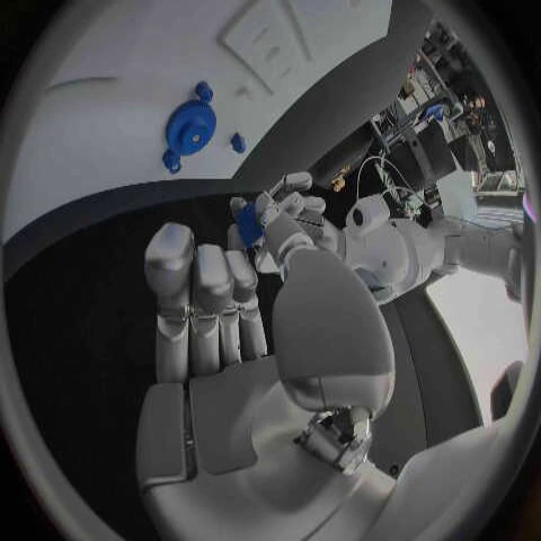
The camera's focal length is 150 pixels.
The spot at (x=319, y=124) further away than the spot at (x=283, y=167)? Nope
How far apart are the spot at (x=311, y=114) and the spot at (x=186, y=131) in real space, point to point? 0.272 metres
Tell me the distance from the viewpoint to the spot at (x=254, y=131). 0.214 metres
Estimate the camera's range to the spot at (x=186, y=131). 0.121 metres
Any idea how far the spot at (x=197, y=136) is from the spot at (x=283, y=167)? 0.362 metres
I need the actual distance from the spot at (x=254, y=131) to the spot at (x=148, y=141), not the on-screen one. 0.167 metres
